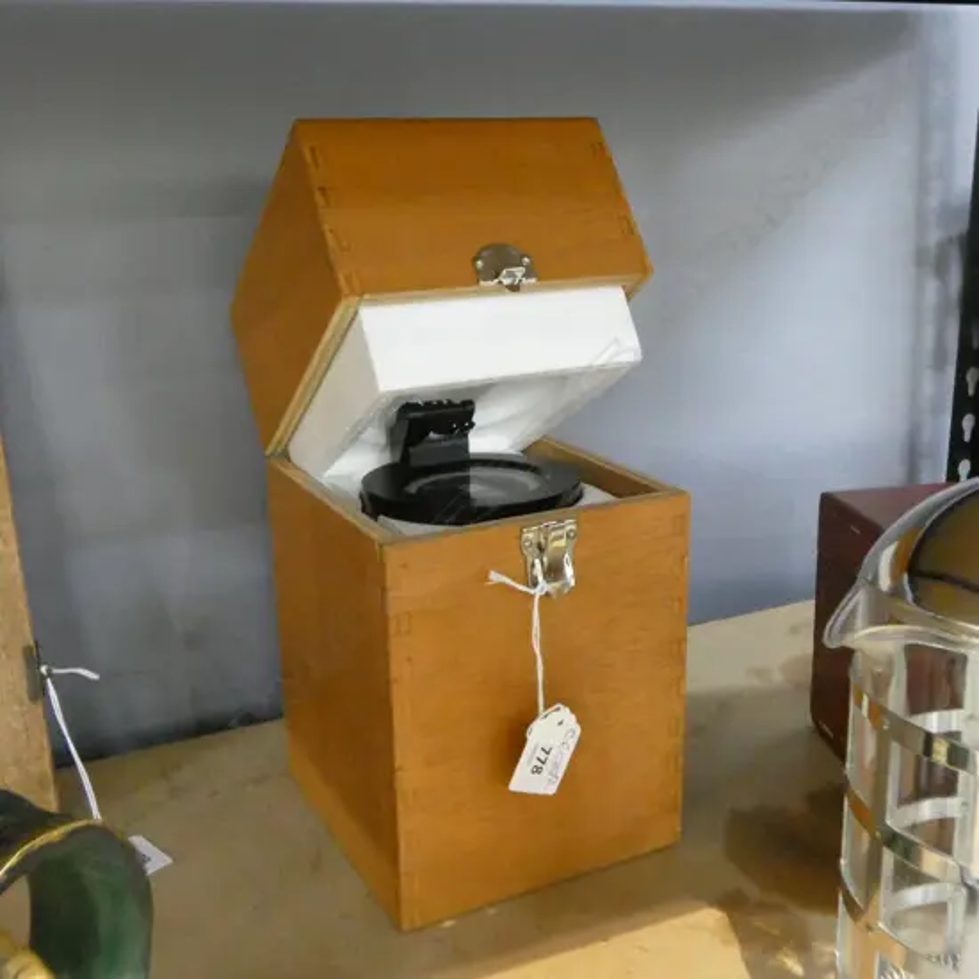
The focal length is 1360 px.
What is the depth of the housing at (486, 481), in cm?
74.3
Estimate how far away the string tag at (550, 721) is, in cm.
67.9
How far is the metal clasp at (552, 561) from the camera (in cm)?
66.4
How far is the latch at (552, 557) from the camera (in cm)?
66.4
